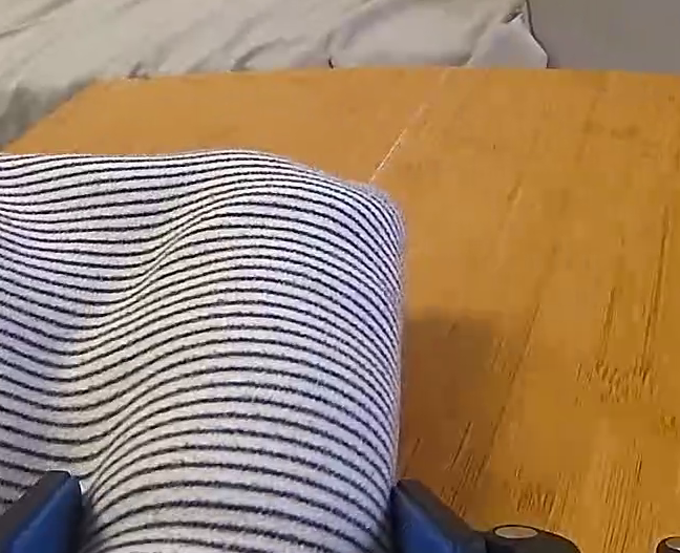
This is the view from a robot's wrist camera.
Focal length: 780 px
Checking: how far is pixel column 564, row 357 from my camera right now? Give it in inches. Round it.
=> 9 in
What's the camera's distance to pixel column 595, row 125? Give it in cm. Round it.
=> 35 cm
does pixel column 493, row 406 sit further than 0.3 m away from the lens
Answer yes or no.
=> No
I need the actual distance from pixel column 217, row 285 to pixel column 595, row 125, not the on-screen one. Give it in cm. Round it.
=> 25 cm
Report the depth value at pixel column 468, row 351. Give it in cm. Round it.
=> 24 cm
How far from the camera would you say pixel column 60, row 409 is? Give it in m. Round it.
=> 0.14 m
